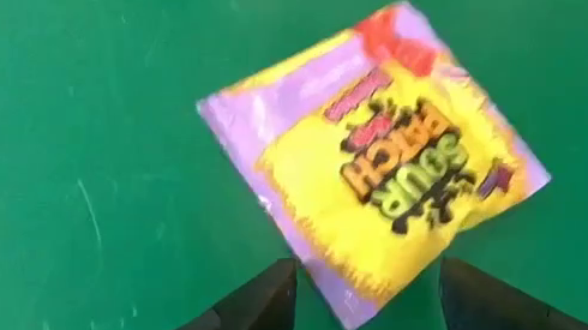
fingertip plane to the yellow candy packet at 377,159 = 14 millimeters
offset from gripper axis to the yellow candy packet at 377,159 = 1 millimeter to the right / 31 millimeters up
